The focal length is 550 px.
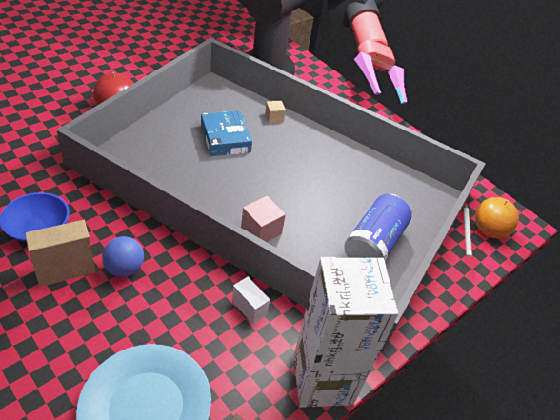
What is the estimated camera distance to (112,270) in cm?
76.4

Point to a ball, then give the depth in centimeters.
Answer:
[123,256], 75.7 centimeters

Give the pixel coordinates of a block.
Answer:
(263, 219)

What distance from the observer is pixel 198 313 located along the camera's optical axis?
0.768m

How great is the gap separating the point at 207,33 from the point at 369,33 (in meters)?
0.405

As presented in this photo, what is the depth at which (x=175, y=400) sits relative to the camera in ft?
2.220

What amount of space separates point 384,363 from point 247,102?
60.1 centimetres

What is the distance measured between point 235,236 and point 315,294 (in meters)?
0.212

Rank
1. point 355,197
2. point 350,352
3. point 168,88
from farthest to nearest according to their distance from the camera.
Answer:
point 168,88 → point 355,197 → point 350,352

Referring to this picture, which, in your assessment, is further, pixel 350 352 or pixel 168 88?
pixel 168 88

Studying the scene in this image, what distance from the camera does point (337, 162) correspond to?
1021 millimetres

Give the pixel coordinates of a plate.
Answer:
(145, 396)

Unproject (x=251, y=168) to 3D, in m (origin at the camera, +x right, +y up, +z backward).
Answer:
(-0.050, 0.075, -0.982)

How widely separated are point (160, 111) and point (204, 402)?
0.590 metres

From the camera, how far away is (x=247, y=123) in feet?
3.505

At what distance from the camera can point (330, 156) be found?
1030 millimetres

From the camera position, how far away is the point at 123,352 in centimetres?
70.0

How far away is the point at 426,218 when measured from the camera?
3.105 feet

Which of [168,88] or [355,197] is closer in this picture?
[355,197]

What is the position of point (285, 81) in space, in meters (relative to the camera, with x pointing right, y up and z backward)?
(0.010, 0.254, -1.080)

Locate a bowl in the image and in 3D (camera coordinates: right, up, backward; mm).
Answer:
(32, 214), at (-375, -7, -848)
